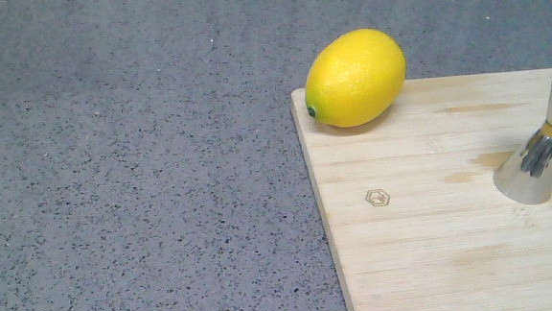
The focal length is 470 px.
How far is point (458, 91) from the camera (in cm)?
42.3
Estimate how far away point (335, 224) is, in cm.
32.2
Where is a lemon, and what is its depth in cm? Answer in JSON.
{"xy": [356, 77], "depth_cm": 34.4}
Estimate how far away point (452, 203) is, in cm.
33.6
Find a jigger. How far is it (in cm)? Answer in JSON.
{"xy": [526, 177], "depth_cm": 32.9}
